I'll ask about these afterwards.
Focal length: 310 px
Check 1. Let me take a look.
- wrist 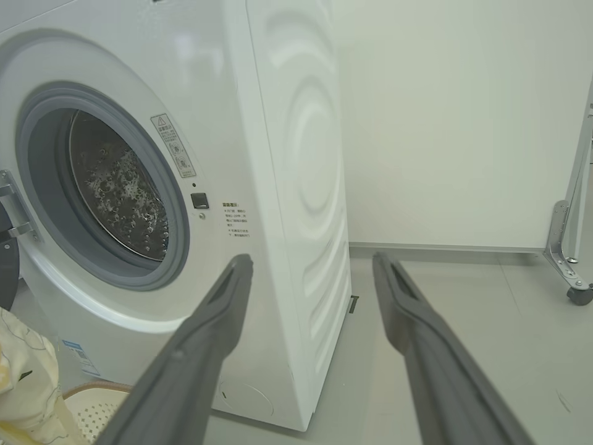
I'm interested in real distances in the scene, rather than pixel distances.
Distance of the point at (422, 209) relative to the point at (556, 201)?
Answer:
380 millimetres
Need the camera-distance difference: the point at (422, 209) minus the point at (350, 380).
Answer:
313 millimetres
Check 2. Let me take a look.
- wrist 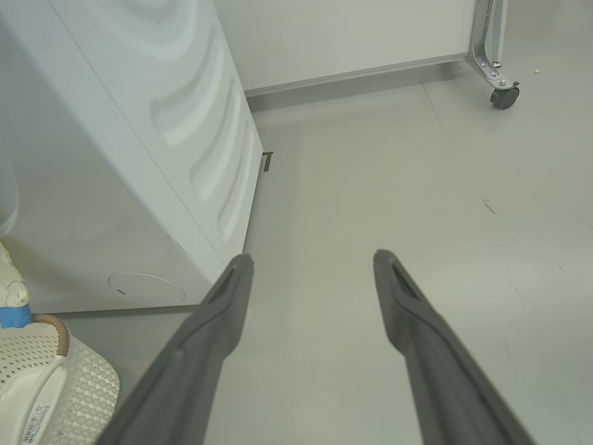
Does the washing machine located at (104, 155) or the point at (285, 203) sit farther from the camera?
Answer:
The point at (285, 203)
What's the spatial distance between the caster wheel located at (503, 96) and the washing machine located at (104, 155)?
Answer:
843 millimetres
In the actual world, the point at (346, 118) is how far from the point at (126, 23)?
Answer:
621 millimetres
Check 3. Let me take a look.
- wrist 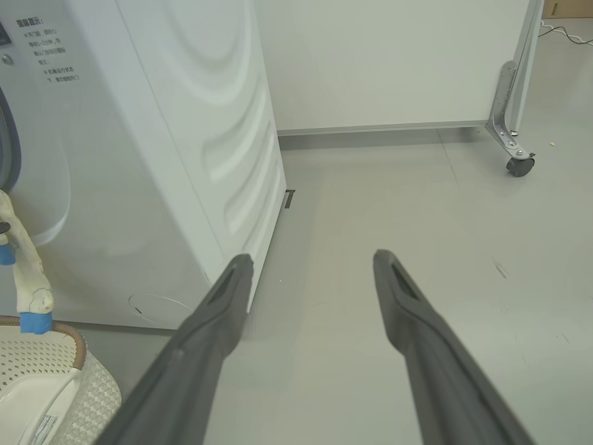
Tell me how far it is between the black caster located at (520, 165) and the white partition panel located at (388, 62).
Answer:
440 millimetres
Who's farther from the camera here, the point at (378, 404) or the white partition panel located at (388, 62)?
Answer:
The white partition panel located at (388, 62)
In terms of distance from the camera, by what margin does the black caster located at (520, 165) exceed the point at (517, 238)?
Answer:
134 millimetres
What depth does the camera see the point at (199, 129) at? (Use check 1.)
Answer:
353 millimetres
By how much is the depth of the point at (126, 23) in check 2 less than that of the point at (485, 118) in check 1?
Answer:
492 millimetres
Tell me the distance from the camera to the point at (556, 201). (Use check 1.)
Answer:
833 millimetres
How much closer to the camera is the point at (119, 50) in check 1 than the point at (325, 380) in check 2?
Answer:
66 millimetres
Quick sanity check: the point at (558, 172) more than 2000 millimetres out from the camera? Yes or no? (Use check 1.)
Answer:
No
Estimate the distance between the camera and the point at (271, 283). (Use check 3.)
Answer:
612 millimetres
